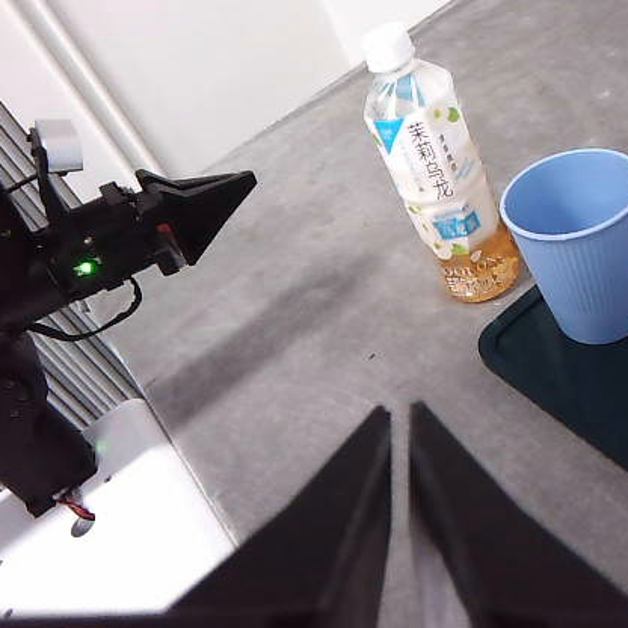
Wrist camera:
(1) I want to know how far the jasmine bottle at (440, 189) is from the camera.
Solution: 43.4 cm
(2) Edge to edge, how wide is the jasmine bottle at (440, 189)?
Solution: 5.7 cm
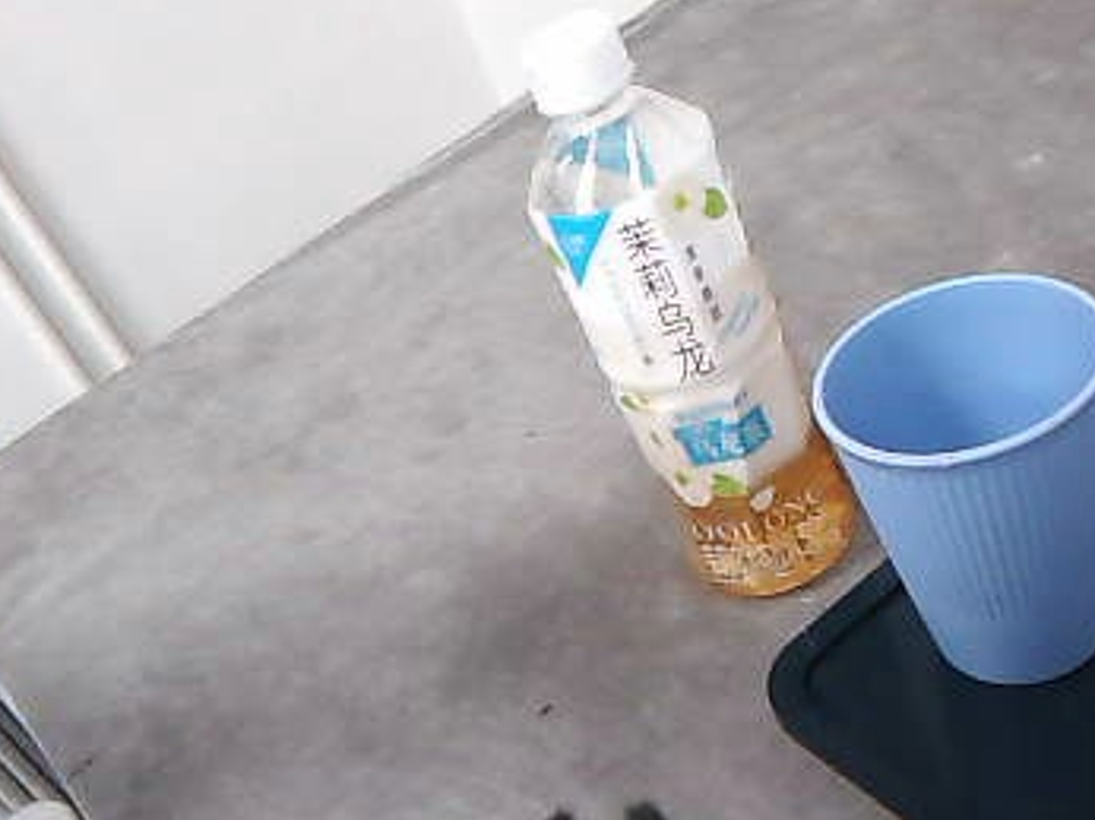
(3) I want to know how far the pale bottle at (669, 362) is from the camera.
Solution: 43.7 cm
(4) Edge to edge, how wide is the pale bottle at (669, 362)?
Solution: 5.9 cm
